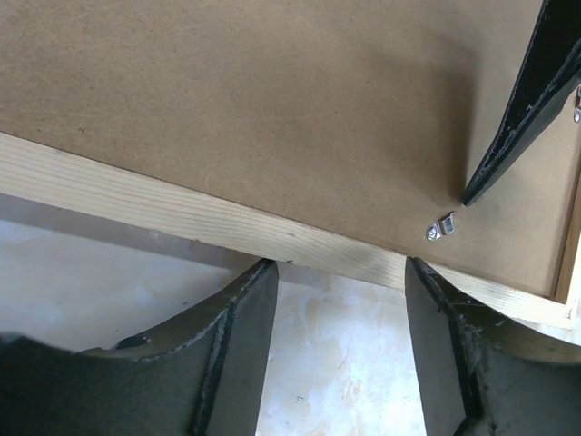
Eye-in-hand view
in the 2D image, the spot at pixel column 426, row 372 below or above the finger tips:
below
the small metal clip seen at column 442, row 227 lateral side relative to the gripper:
right
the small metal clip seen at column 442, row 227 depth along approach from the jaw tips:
36 mm
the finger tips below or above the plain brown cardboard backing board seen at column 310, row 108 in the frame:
below
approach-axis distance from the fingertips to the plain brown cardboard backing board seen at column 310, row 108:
46 mm
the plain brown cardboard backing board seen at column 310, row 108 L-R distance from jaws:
left by 11 mm
